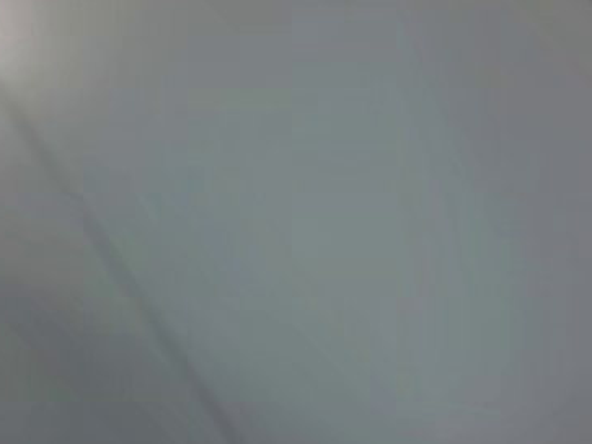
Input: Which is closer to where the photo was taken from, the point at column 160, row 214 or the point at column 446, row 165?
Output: The point at column 446, row 165.
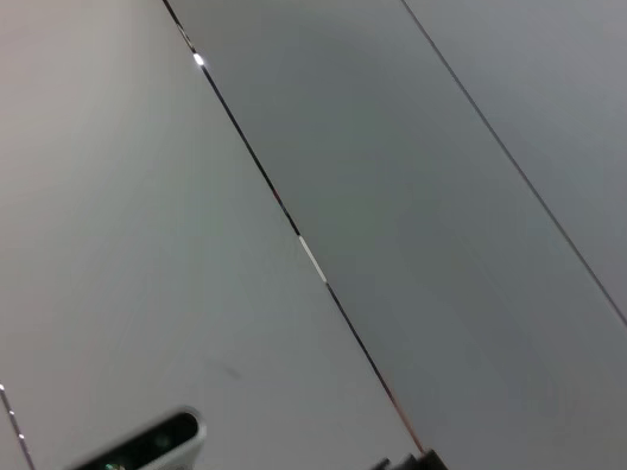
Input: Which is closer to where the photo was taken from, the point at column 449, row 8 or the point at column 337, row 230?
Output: The point at column 449, row 8.
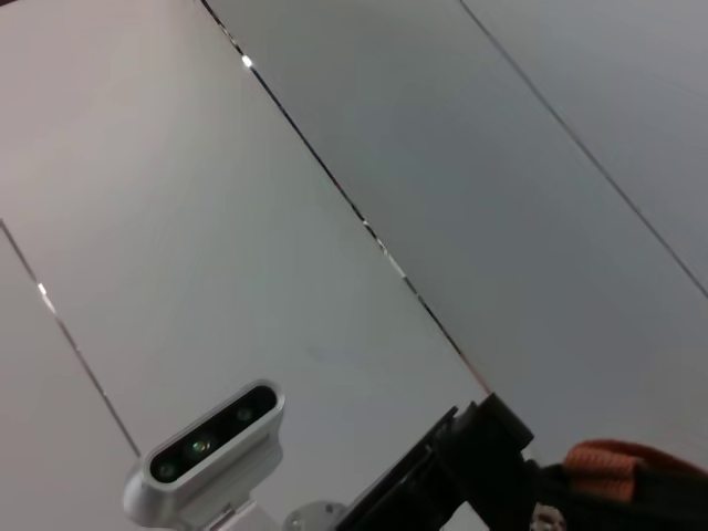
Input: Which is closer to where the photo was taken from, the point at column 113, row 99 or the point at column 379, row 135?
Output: The point at column 379, row 135.
